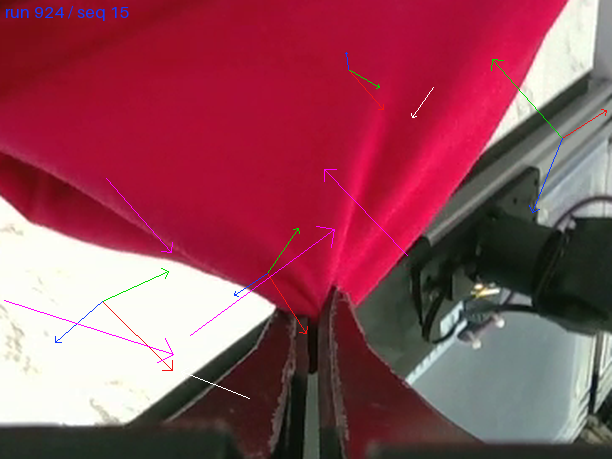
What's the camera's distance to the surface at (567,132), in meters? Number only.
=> 0.669
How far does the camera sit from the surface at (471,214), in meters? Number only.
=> 0.550
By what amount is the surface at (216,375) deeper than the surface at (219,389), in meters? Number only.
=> 0.297
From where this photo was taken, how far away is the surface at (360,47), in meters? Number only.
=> 0.168
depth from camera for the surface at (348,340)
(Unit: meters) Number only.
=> 0.105
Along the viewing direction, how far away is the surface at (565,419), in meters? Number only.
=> 1.007
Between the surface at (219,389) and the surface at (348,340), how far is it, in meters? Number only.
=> 0.025
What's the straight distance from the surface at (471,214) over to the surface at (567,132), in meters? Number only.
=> 0.197
